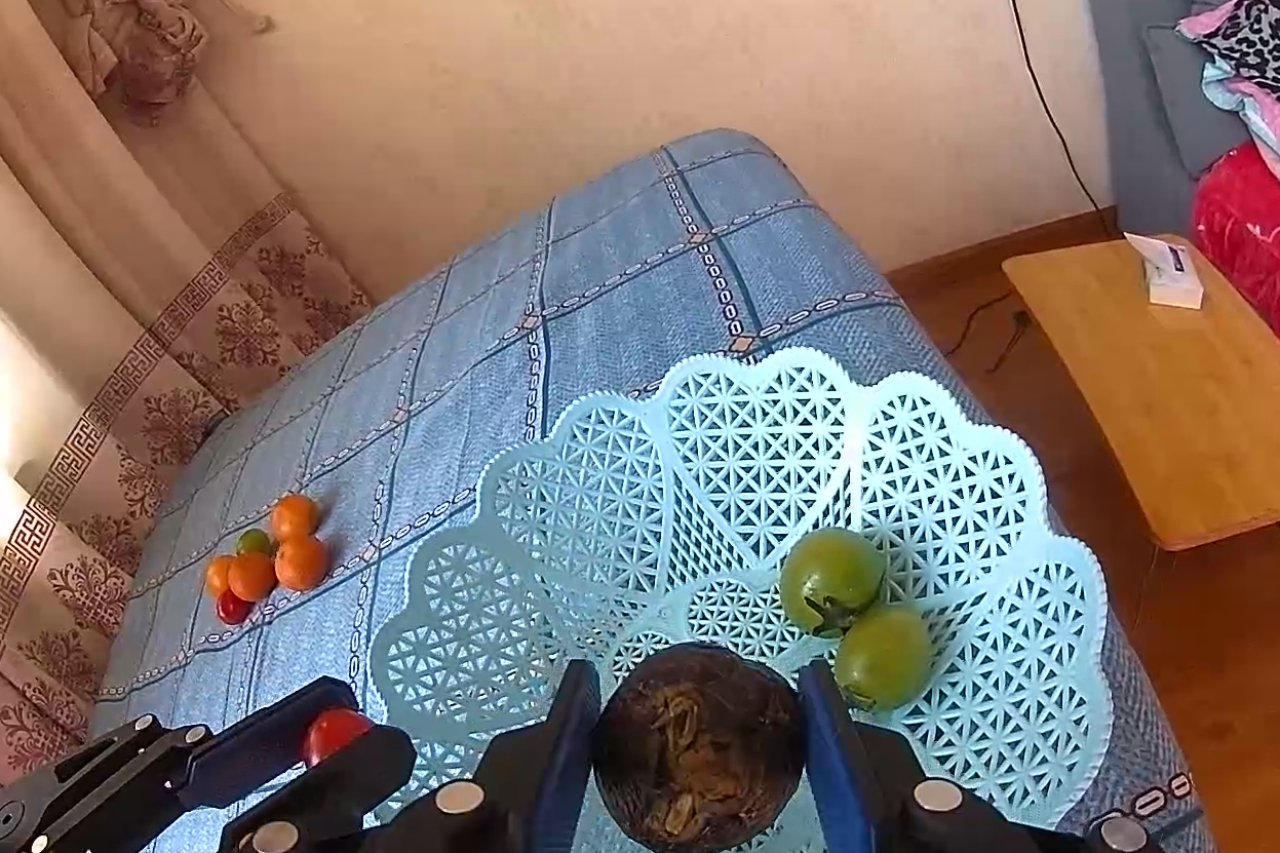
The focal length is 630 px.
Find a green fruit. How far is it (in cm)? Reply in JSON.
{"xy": [834, 573], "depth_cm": 18.4}
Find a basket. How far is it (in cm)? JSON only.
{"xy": [623, 536], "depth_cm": 23.9}
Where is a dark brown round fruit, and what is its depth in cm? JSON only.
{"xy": [697, 744], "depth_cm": 10.5}
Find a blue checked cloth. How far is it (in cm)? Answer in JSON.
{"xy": [697, 248], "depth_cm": 38.3}
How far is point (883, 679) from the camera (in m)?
0.169
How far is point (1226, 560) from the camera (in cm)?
71.9
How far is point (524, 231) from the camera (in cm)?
55.6
